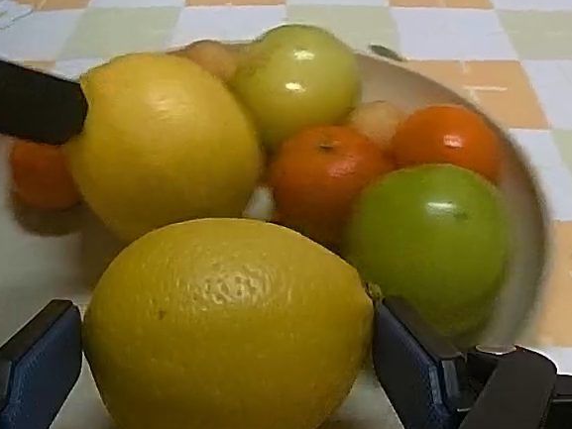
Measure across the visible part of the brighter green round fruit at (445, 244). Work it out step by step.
Physical size ~ 4.4 cm
Endpoints: (364, 191), (503, 282)
Size in the image = sqrt((503 - 364)**2 + (282 - 191)**2) = 166 px
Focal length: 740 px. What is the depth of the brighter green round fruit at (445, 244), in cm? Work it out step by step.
Depth = focal length * physical size / size in the image = 740 * 4.4 / 166 = 19.6 cm
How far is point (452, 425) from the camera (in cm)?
9.4
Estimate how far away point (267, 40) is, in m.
0.26
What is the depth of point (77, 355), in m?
0.12
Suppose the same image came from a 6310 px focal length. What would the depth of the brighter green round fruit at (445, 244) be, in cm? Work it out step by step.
Depth = focal length * physical size / size in the image = 6310 * 4.4 / 166 = 167.3 cm
